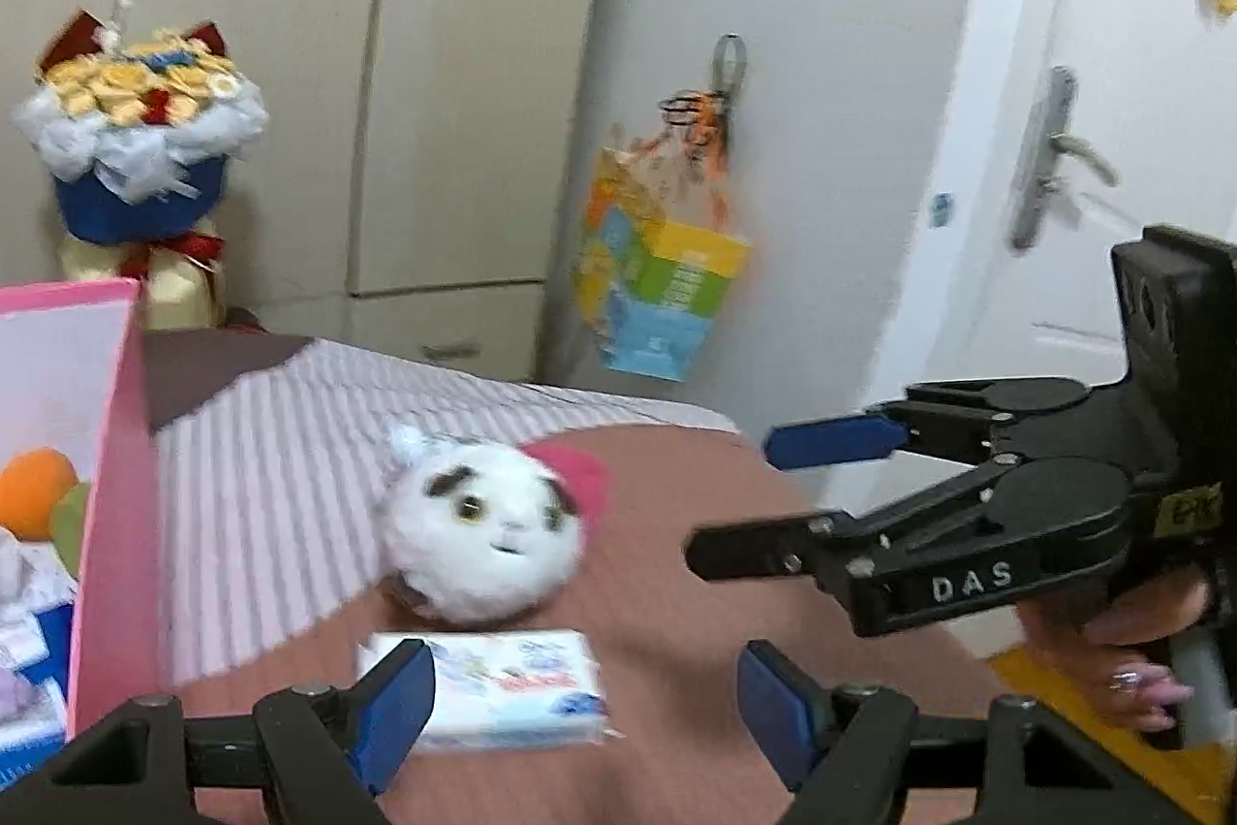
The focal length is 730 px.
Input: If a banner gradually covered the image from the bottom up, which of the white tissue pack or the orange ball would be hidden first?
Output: the white tissue pack
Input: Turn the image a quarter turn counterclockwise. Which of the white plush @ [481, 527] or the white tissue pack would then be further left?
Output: the white plush
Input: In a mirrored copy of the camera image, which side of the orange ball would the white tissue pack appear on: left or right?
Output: left
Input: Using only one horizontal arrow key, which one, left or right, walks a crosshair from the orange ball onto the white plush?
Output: right
